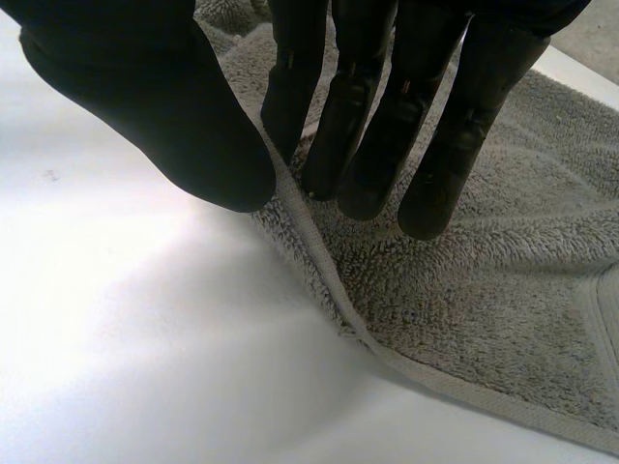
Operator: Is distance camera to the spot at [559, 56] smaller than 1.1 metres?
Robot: Yep
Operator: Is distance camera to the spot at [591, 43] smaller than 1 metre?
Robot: Yep
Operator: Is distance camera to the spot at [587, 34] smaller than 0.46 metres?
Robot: Nope
